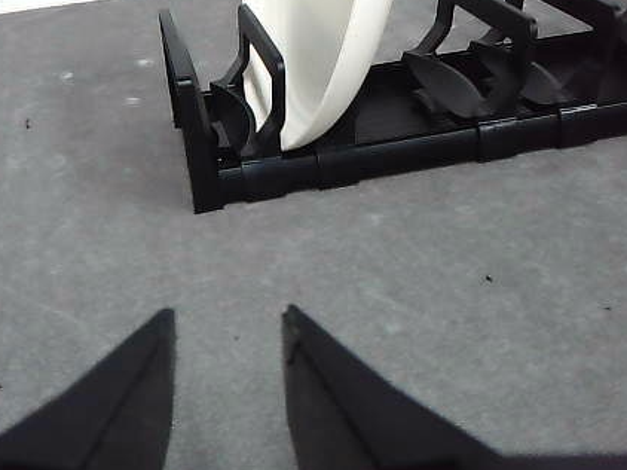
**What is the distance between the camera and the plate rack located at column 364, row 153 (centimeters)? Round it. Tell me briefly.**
Roughly 37 centimetres.

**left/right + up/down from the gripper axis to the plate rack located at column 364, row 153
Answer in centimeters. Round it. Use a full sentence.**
Move the gripper 7 centimetres to the right and 4 centimetres down.

